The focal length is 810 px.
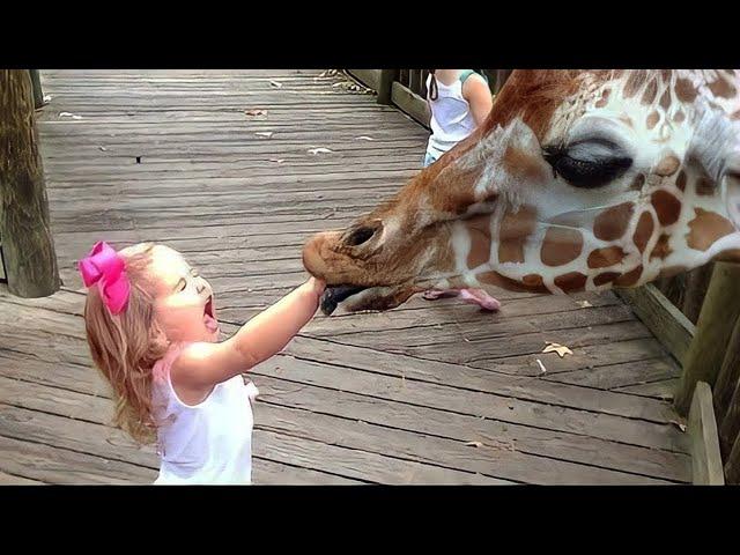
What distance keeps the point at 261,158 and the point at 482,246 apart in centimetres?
391

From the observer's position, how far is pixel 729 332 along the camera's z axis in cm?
262

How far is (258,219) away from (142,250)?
2.81m

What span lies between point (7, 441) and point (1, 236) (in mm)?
1029

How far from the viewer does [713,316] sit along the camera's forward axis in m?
2.65

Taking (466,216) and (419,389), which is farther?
(419,389)

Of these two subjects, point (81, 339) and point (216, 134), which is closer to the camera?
point (81, 339)

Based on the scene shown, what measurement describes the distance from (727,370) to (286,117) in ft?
13.7

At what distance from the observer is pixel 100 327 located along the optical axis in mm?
1444

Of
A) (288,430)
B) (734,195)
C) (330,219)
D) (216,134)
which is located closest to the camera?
(734,195)

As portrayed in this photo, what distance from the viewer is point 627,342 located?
327cm

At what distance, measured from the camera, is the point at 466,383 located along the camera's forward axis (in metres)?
2.97

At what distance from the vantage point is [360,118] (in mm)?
6188

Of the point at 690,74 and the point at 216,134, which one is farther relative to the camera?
the point at 216,134

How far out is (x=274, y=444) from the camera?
2.63 metres

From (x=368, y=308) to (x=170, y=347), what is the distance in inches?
14.2

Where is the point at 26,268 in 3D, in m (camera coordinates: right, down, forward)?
(-1.40, -0.04, 3.31)

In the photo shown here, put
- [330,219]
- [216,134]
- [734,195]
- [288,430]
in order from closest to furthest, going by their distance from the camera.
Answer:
1. [734,195]
2. [288,430]
3. [330,219]
4. [216,134]

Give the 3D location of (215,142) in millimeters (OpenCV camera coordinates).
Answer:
(-1035, -903, 5445)

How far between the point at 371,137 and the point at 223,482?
14.5ft

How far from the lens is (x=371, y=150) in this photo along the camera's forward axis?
5449 mm

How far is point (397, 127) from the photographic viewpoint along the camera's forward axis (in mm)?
5980

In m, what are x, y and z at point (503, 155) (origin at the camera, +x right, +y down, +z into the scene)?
(0.22, -0.20, 1.36)
